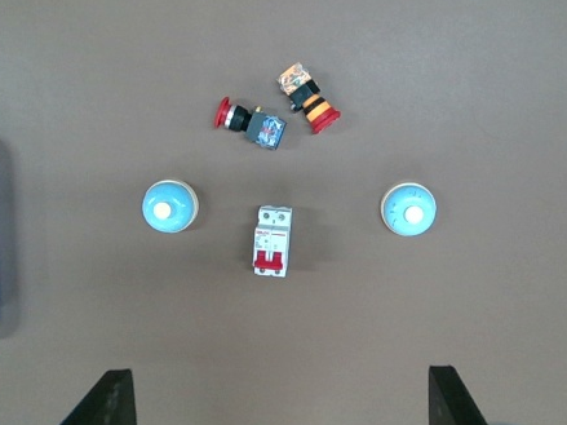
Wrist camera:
Quick one: depth of the surface at <106, 156>? Report lengths in cm.
~61.4 cm
How far away does the surface at <196, 216> sit from the point where this was shot? Report lengths in cm.
~61.9 cm
What's the camera depth reading for the surface at <420, 268>? Report lengths in cm.
~60.8 cm
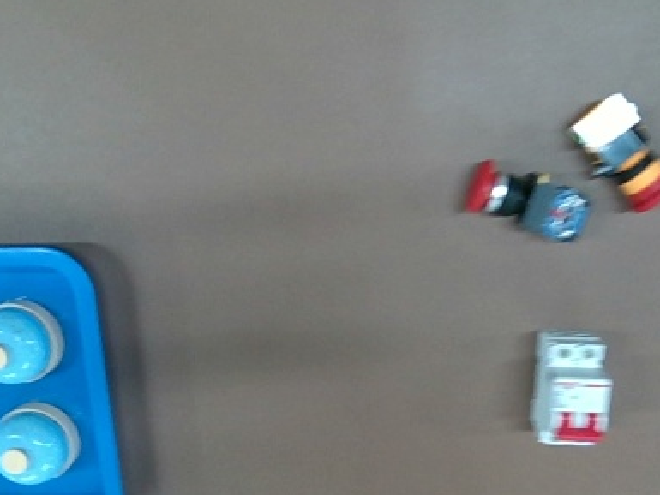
Quick one: depth of the surface at <640, 41>? Report lengths in cm.
~44.3 cm
How far away does the surface at <194, 74> sit from the point where this was shot? Report lengths in cm.
~48.7 cm
What's the camera depth reading for the surface at <501, 35>? Report lengths in cm.
~45.5 cm
